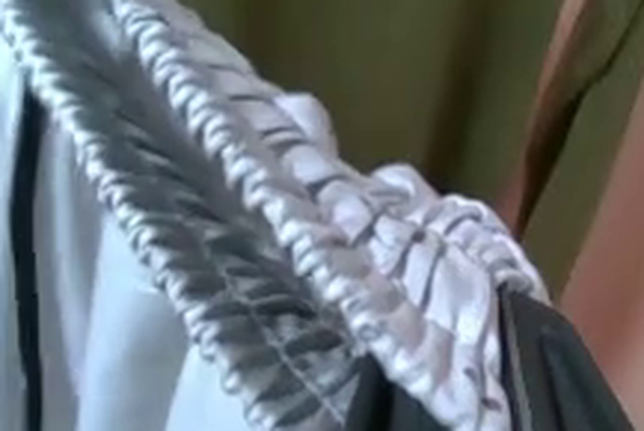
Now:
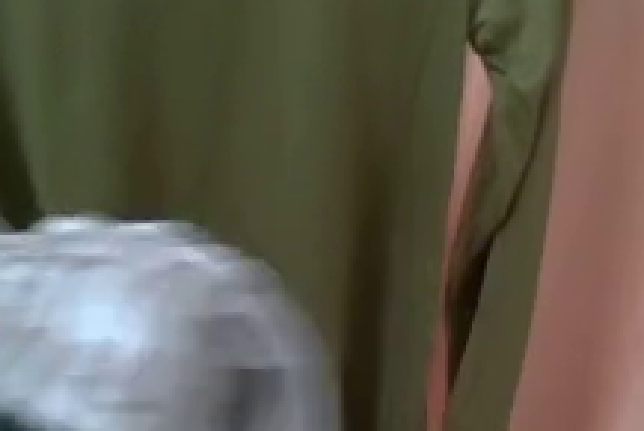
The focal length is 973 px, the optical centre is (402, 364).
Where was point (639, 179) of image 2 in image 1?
out of view
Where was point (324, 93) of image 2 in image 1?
out of view
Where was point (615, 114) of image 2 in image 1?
out of view
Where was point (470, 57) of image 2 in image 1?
out of view
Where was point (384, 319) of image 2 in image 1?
[465, 157]
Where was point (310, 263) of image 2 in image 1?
[404, 88]
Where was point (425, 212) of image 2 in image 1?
[524, 55]
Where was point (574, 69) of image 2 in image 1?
out of view
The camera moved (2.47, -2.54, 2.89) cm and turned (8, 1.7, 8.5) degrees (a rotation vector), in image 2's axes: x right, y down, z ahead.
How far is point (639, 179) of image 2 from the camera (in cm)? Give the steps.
In image 1: out of view, so can't triangulate
Depth by eye ≈ 74.2 cm
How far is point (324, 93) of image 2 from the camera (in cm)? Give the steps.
In image 1: out of view, so can't triangulate
Depth by eye ≈ 63.9 cm
